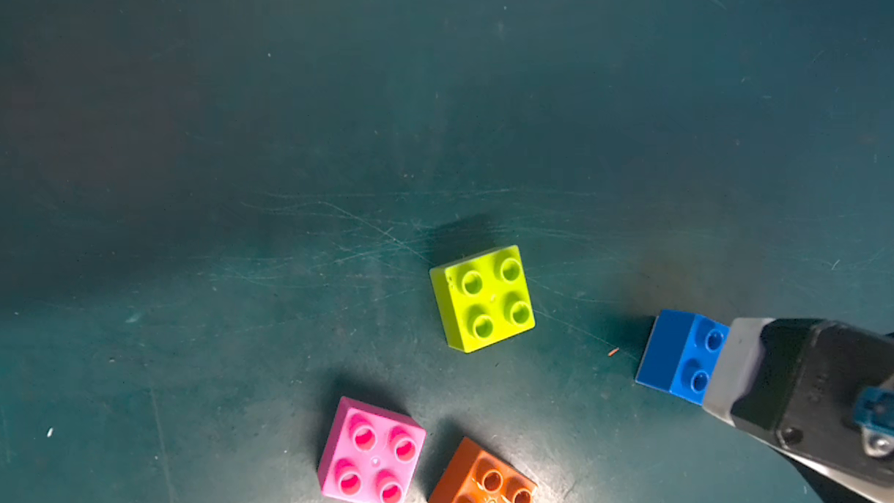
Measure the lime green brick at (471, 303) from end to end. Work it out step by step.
Actual span ≈ 3.5 cm
Edge pixels: (440, 312), (528, 289)
Span in pixels = sqrt((528 - 440)^2 + (312 - 289)^2) = 91 px
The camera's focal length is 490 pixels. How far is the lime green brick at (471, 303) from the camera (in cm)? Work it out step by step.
Depth = focal length * actual span / span in pixels = 490 * 3.5 / 91 = 18.8 cm
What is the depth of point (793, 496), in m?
0.271
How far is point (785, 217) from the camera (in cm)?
24.8
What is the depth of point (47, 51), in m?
0.153
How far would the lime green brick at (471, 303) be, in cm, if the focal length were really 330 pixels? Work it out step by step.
Depth = focal length * actual span / span in pixels = 330 * 3.5 / 91 = 12.7 cm
